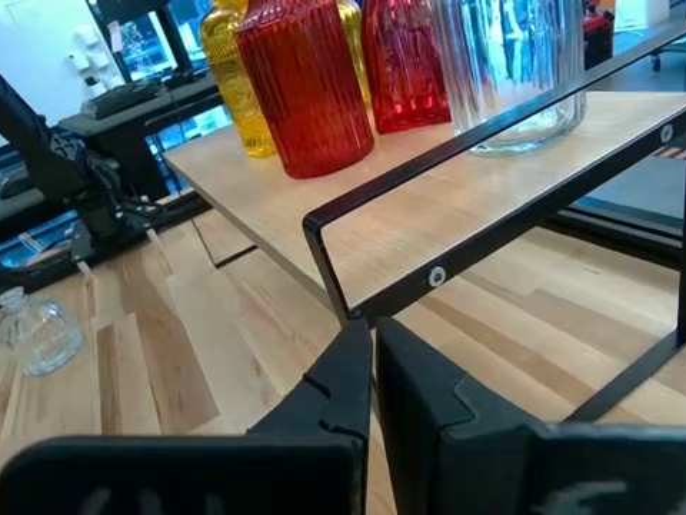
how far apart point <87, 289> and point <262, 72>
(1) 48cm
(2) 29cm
1
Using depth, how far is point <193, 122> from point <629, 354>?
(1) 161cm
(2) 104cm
2
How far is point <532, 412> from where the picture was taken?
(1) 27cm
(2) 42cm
1
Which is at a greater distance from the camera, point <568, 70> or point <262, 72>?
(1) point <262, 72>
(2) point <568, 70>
1
